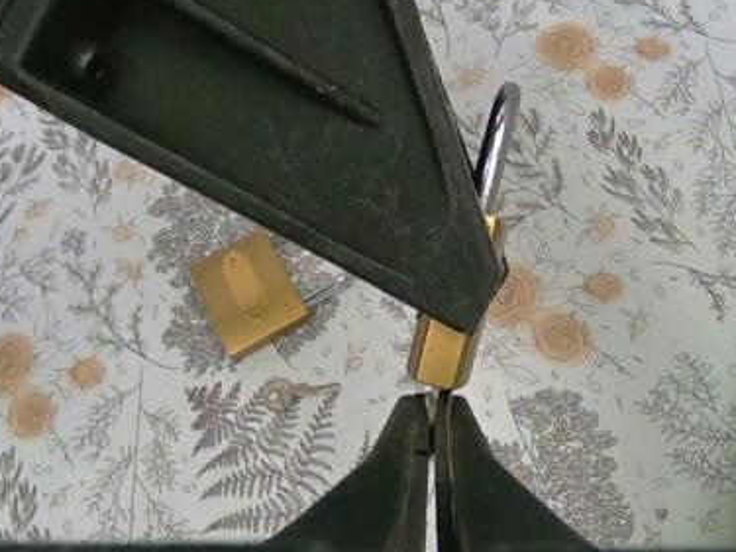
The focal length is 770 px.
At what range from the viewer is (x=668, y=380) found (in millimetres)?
393

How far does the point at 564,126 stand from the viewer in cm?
47.6

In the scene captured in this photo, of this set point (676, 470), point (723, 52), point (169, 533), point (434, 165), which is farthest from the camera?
point (723, 52)

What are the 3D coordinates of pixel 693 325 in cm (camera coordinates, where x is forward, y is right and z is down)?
(40.3, 17.7, 2.7)

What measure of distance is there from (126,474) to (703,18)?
45.2 cm

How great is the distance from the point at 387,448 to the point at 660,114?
1.361 ft

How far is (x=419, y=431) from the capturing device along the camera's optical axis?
121mm

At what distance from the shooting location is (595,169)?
0.458 m

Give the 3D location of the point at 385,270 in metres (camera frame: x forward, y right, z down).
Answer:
(0.126, 0.003, -0.001)

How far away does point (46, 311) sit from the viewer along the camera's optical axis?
49.3cm

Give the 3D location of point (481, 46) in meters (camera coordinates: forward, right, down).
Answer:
(0.516, 0.077, -0.153)

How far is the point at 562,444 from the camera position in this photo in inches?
15.39

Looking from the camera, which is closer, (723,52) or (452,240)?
(452,240)

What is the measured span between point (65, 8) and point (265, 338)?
33.4 cm

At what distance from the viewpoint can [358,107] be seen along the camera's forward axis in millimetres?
122

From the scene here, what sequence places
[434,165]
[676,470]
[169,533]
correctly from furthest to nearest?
[169,533] → [676,470] → [434,165]

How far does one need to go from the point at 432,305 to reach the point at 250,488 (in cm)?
31.8

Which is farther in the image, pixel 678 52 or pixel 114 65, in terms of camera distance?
pixel 678 52

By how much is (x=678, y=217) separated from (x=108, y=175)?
364 mm

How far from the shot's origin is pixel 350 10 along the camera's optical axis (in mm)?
123

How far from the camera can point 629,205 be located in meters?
0.443

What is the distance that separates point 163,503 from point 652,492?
258 millimetres
